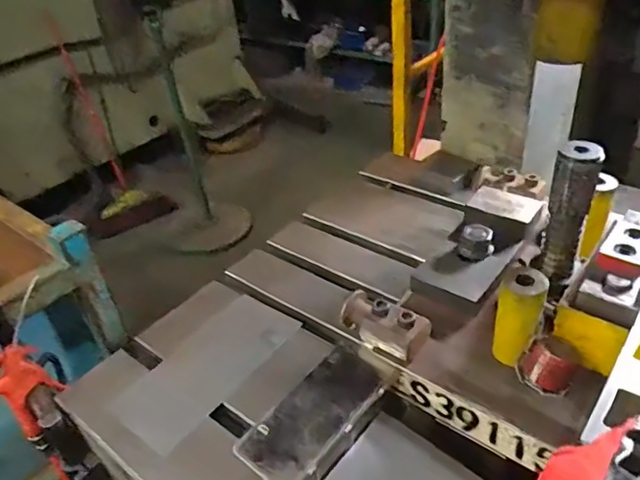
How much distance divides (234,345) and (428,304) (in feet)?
0.980

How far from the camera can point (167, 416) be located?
696mm

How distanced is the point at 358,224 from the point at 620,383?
2.457 feet

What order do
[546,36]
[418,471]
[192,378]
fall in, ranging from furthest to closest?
[192,378] → [418,471] → [546,36]

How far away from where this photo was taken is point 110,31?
2037 millimetres

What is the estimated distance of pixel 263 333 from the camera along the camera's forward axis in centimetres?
77.5

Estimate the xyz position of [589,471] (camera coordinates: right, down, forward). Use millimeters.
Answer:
(164, 141, 328)

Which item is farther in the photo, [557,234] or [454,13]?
[454,13]

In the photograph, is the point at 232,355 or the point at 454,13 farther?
the point at 454,13

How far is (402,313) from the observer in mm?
553

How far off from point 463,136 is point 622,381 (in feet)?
2.375

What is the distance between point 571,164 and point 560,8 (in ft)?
0.651

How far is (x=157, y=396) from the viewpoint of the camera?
0.717m

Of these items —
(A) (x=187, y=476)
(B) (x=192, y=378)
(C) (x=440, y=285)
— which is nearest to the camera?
(C) (x=440, y=285)

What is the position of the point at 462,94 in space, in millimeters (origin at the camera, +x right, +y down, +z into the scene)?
(266, -273, 1011)

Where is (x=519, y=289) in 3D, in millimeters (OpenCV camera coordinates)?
(179, 44, 487)

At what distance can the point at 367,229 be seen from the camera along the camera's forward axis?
111.9cm

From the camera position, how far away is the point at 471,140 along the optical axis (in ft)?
3.431

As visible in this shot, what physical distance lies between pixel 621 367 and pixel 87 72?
275.7 cm

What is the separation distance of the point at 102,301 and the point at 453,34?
0.806 metres

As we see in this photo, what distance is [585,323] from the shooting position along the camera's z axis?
19.58 inches

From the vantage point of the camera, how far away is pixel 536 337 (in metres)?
0.505
